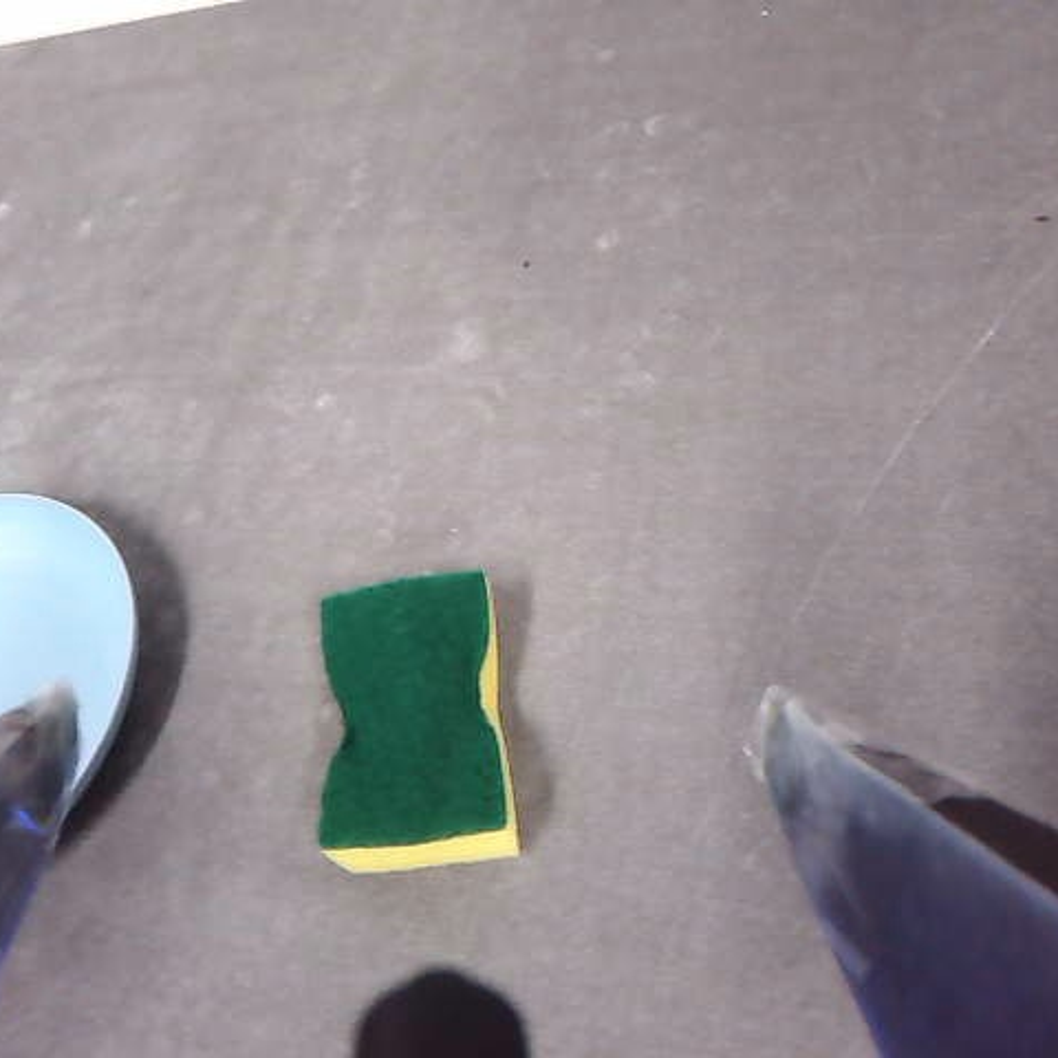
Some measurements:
Q1. Planning a pinch grasp on the sponge at (419, 794): how wide is it?
A1. Looks like 56 mm.

Q2. What distance separates the sponge at (419, 794) from the camera?
A2. 336 mm, roughly.

